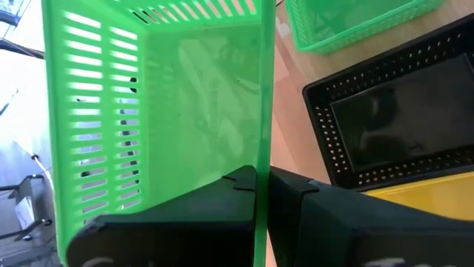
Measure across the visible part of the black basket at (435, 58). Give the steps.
Real size ~ 11.3 cm
Edges: (387, 52), (428, 178)
Size in pixels = sqrt((428 - 387)**2 + (178 - 52)**2) = 133 px
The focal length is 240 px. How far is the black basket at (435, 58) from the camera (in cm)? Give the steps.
Distance from the camera = focal length * real size / size in pixels = 240 * 11.3 / 133 = 20.4 cm
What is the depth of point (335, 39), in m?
0.247
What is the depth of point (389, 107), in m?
0.255
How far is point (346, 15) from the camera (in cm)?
30.2
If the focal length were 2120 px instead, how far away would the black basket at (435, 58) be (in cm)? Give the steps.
Distance from the camera = focal length * real size / size in pixels = 2120 * 11.3 / 133 = 180.1 cm
